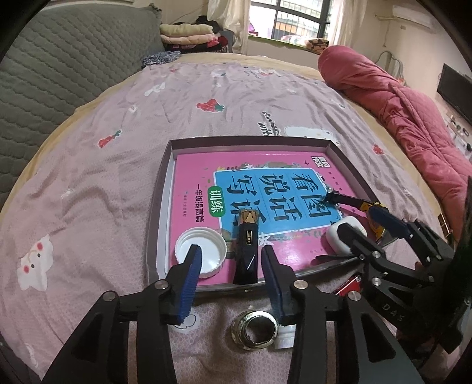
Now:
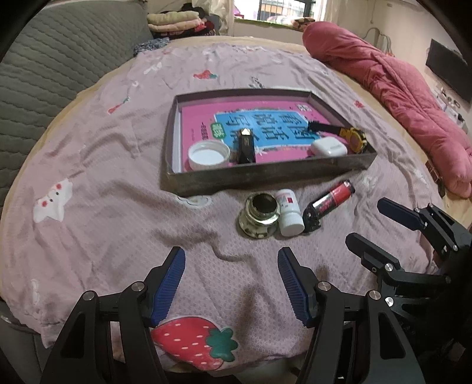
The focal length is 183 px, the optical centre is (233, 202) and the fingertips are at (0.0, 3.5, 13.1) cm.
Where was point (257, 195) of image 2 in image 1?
[253, 318]
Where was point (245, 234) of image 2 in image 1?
[235, 350]
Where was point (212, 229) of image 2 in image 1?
[200, 351]
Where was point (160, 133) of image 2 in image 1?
[147, 197]
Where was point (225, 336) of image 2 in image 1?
out of view
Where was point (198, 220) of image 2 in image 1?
[184, 345]
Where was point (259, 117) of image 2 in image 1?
[268, 180]
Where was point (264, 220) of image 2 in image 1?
[258, 346]
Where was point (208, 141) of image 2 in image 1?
[202, 225]
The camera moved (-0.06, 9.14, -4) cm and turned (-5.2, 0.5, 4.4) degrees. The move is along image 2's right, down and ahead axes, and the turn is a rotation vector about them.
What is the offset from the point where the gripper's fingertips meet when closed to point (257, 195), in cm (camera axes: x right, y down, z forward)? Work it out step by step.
Same point in image 1: (253, 318)
Lens distortion: too large to triangulate
Estimated depth ≈ 17.8 cm
Right of the camera = (x − centre x) × depth ÷ focal length = (257 − 233) × 17.8 ÷ 183 = 2.3 cm
Down from the camera = (y − centre y) × depth ÷ focal length = (195 − 202) × 17.8 ÷ 183 = -0.7 cm
Offset = (right, down, depth) − fingertips = (2.3, -0.7, 17.8) − (0.0, 3.5, 13.1) = (2.3, -4.2, 4.7) cm
Would closing now pinch that exact spot? no
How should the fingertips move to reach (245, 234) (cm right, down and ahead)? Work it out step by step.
Same point in image 1: (235, 350)
Lens distortion: too large to triangulate
Estimated depth ≈ 17.9 cm
Right of the camera = (x − centre x) × depth ÷ focal length = (245 − 233) × 17.9 ÷ 183 = 1.2 cm
Down from the camera = (y − centre y) × depth ÷ focal length = (234 − 202) × 17.9 ÷ 183 = 3.1 cm
Offset = (right, down, depth) − fingertips = (1.2, 3.1, 17.9) − (0.0, 3.5, 13.1) = (1.2, -0.4, 4.8) cm
Would closing now pinch that exact spot? no
